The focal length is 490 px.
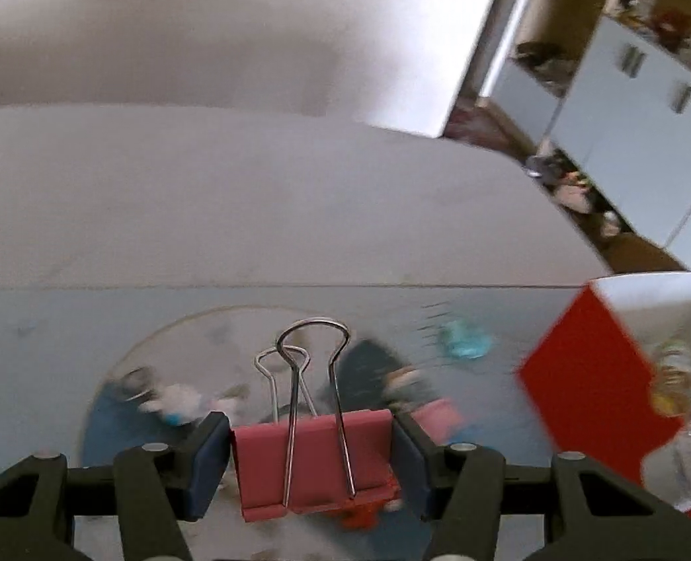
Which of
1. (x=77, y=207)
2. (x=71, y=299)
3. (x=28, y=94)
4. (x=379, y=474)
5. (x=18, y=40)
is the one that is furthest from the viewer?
(x=28, y=94)

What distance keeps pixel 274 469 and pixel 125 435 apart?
0.580ft

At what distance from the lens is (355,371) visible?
1.143ft

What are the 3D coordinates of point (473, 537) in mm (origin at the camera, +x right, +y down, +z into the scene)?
(20, 39, 68)

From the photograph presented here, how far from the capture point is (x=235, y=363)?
0.326 m

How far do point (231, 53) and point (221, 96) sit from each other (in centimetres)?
12.1

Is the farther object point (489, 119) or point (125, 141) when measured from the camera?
point (489, 119)

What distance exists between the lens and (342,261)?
1.413 feet

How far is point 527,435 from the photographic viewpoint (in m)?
0.348

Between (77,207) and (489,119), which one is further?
(489,119)

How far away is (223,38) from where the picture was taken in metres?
1.085

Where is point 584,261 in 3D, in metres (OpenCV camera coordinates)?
(0.289, -0.025, 0.554)

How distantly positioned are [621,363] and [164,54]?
3.820 ft

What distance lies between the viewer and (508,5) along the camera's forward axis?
8.589 feet

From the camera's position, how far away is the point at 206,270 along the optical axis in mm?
380

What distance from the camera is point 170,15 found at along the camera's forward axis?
1002mm

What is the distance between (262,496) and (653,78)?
2444 millimetres
